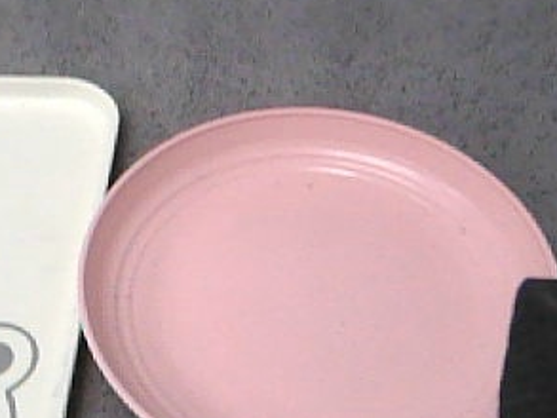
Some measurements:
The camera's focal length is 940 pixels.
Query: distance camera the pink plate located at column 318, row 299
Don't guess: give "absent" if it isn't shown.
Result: 41.6 cm
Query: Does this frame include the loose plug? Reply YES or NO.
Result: NO
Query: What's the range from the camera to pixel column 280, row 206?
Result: 45.0 cm
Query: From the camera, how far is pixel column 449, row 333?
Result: 40.5 cm
